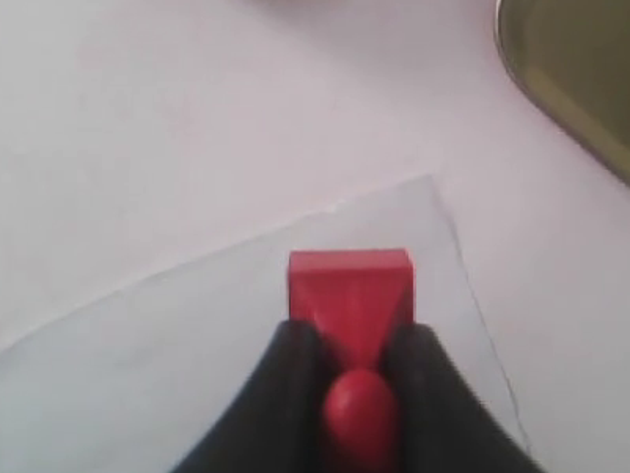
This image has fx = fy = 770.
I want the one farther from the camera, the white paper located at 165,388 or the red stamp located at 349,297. white paper
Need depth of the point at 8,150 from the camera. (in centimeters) 22.0
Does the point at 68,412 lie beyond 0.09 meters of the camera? Yes
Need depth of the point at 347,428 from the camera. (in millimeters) 96
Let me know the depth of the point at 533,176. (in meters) 0.218
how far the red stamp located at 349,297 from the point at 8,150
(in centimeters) 14.5
